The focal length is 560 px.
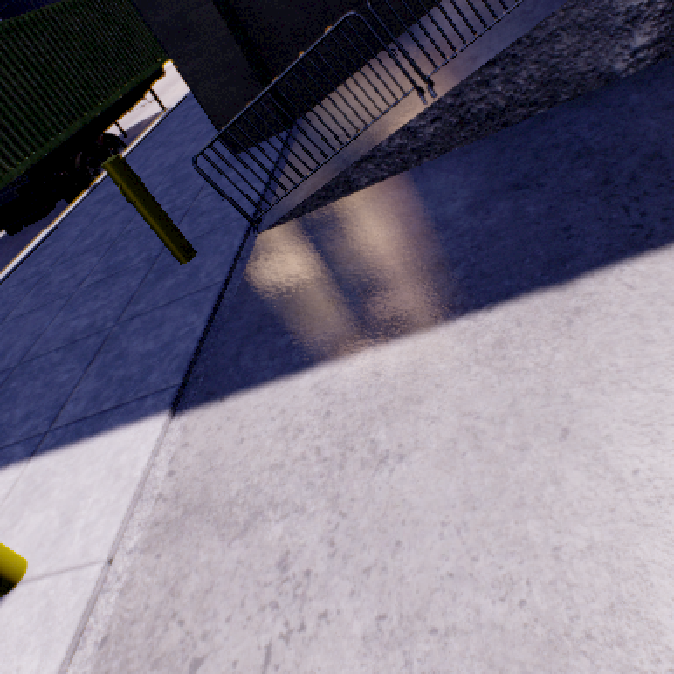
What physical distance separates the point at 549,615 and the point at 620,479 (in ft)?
1.77

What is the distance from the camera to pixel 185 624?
2601mm

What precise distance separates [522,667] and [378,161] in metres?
4.01

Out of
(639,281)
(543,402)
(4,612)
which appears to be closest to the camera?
(543,402)

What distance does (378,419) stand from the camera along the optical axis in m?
2.88

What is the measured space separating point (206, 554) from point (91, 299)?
4.30 m

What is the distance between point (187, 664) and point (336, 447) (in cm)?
105

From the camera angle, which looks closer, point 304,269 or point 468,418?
point 468,418

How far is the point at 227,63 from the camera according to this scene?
724 centimetres

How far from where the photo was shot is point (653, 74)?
157 inches

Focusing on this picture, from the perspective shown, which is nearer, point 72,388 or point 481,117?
point 481,117

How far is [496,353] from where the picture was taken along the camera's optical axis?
2780 mm

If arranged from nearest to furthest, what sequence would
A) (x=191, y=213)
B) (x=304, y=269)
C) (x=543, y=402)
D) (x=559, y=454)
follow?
(x=559, y=454) < (x=543, y=402) < (x=304, y=269) < (x=191, y=213)

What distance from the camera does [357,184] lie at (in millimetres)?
5027

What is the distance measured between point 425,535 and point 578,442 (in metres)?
0.71

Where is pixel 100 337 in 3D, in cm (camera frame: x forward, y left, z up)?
(537, 217, 2)

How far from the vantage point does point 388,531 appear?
2397 millimetres

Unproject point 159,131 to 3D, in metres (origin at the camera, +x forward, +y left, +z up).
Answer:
(13.16, 4.19, 4.93)

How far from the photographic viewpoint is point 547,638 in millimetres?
1832

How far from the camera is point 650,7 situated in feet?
12.6

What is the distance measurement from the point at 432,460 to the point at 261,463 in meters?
1.00

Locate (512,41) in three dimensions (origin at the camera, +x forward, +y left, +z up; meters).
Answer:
(4.12, -1.40, 2.36)

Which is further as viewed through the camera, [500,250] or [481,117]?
[481,117]
